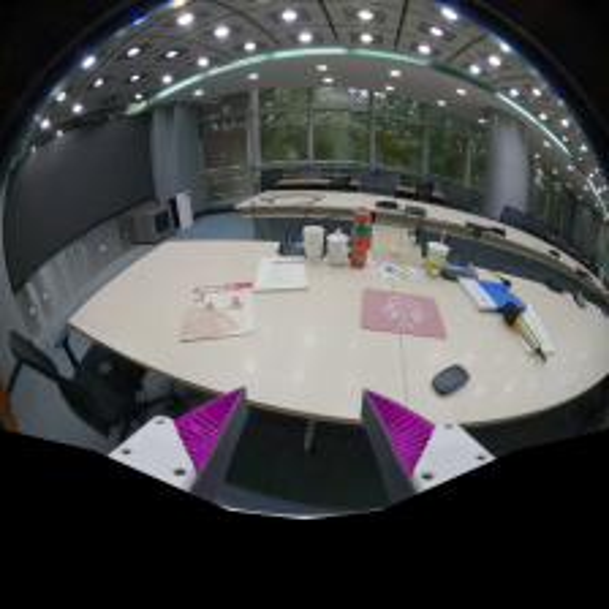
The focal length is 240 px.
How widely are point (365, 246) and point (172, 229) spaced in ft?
13.362

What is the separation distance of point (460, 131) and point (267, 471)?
21.427 feet

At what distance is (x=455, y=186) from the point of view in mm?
2880

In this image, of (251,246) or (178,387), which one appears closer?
(251,246)

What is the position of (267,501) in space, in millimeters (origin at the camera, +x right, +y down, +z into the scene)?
(-163, 867, 752)

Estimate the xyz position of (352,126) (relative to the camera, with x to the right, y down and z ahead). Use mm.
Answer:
(1001, -3767, 3928)

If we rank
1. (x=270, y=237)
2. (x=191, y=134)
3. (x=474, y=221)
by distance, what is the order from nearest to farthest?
(x=474, y=221), (x=270, y=237), (x=191, y=134)

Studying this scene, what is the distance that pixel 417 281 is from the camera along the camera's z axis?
841 millimetres

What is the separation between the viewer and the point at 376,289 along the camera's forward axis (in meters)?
0.787

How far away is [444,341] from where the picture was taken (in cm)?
57.2

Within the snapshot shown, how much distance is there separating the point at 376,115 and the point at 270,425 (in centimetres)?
559.9

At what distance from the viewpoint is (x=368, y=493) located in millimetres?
773

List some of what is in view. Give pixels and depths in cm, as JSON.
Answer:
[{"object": "large pale worktop", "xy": [327, 341], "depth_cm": 59.1}]

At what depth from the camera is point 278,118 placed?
12.900ft

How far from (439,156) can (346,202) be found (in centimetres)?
405.2

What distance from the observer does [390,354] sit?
546mm

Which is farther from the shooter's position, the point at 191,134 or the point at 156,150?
the point at 191,134

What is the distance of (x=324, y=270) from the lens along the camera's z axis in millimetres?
908
